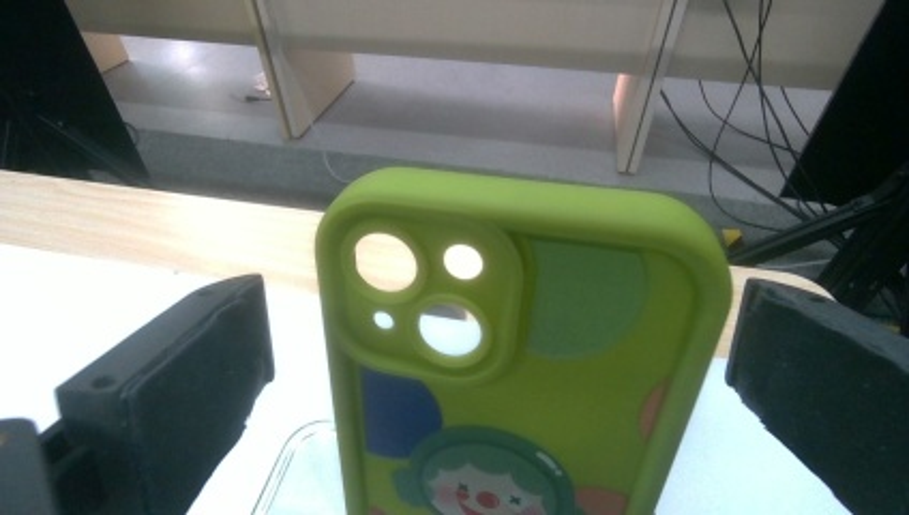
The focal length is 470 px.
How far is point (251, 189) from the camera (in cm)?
146.2
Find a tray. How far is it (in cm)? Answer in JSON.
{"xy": [294, 468], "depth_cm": 20.0}
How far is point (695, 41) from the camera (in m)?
1.228
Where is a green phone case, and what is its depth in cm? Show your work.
Location: (519, 355)
Endpoints: (326, 341), (714, 341)
Apparent size = 714 − 326 = 388 px
Actual size ≈ 7.7 cm
Distance = focal length × actual size ÷ apparent size = 470 × 7.7 ÷ 388 = 9.3 cm
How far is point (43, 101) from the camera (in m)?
1.136
